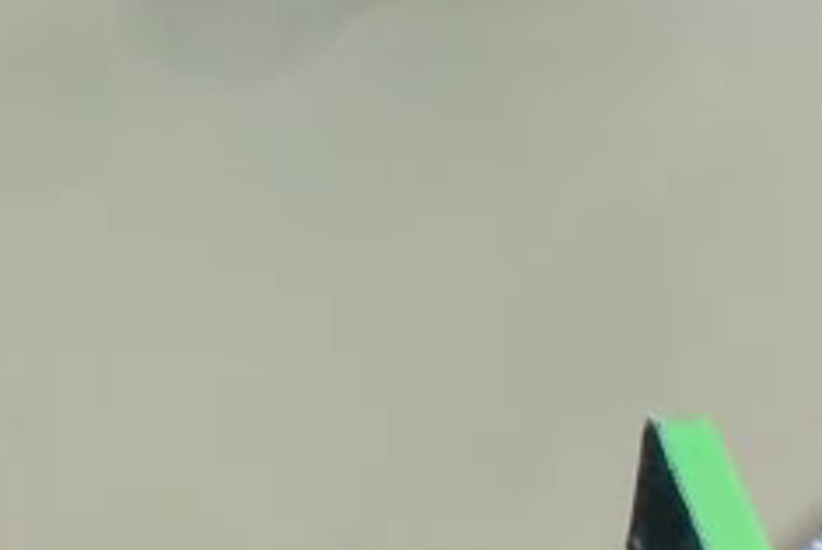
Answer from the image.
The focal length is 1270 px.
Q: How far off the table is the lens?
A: 45 centimeters
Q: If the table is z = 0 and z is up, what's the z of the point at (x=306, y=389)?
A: 0 centimeters
